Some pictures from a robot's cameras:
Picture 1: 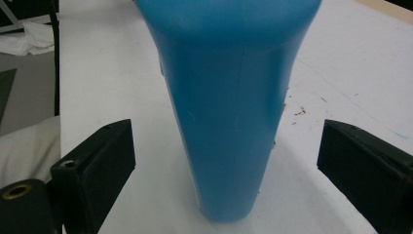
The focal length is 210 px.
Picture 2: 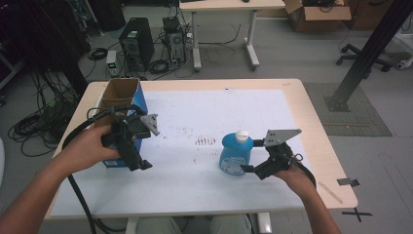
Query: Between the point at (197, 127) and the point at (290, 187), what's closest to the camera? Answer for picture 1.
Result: the point at (197, 127)
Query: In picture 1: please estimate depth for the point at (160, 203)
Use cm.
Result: 17.2 centimeters
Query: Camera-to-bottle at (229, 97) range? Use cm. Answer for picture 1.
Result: 5.9 centimeters
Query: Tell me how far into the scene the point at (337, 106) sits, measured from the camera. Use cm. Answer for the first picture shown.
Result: 22.6 centimeters
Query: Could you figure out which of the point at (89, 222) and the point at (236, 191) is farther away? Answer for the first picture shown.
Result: the point at (236, 191)
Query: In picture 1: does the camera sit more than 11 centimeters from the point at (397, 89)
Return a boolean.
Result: true
